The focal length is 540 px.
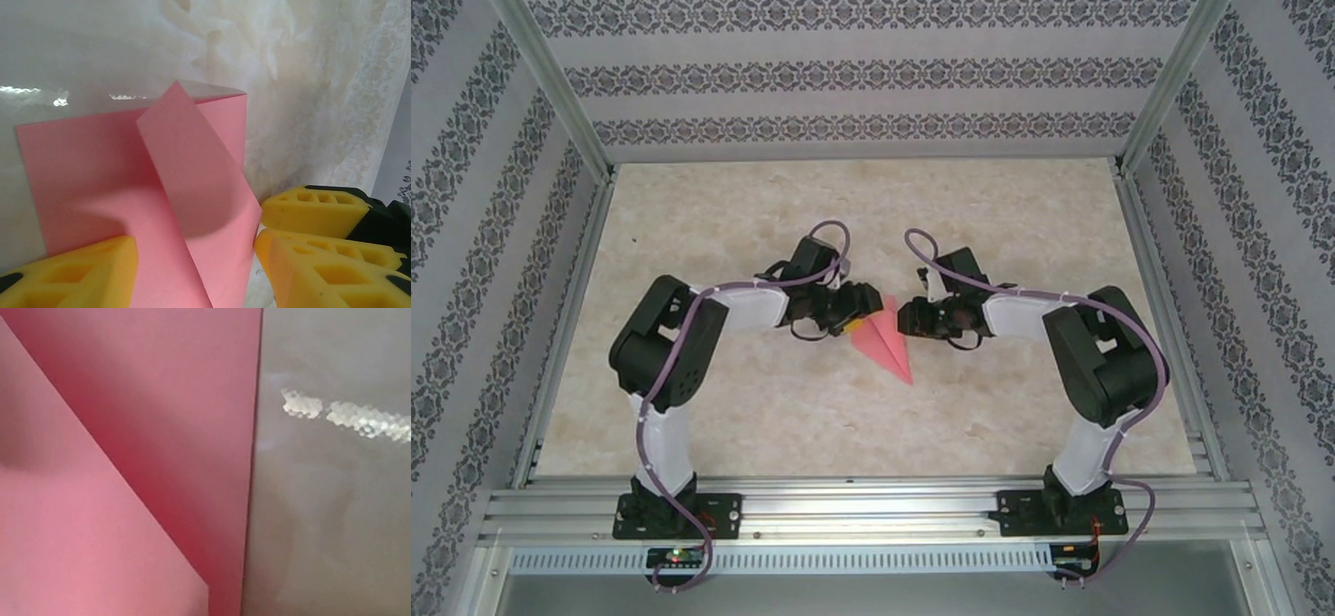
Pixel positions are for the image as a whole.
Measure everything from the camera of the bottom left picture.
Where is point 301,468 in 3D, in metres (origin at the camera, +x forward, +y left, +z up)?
(0.093, -0.017, -0.001)

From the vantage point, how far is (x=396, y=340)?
81 millimetres

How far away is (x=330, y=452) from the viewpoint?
0.293ft

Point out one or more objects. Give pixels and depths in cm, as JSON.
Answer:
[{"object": "paper", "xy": [116, 393], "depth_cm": 11.7}]

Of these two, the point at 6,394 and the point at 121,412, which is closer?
the point at 121,412

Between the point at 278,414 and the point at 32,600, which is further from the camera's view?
the point at 32,600

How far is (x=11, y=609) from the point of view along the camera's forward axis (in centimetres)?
14.6

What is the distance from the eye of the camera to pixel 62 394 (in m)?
0.127

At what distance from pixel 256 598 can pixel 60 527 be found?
0.177 ft

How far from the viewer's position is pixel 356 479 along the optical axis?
0.087 metres

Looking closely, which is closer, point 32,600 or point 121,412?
point 121,412

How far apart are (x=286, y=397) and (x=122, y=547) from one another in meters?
0.050

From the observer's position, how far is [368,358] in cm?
8.4

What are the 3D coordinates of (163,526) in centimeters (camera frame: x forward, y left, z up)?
(11.1, 0.8, -1.3)

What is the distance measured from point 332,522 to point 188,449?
3.2 cm

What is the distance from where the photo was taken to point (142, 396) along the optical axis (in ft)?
0.369

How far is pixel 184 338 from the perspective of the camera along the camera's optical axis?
0.105 meters

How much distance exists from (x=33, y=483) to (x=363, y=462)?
84 millimetres
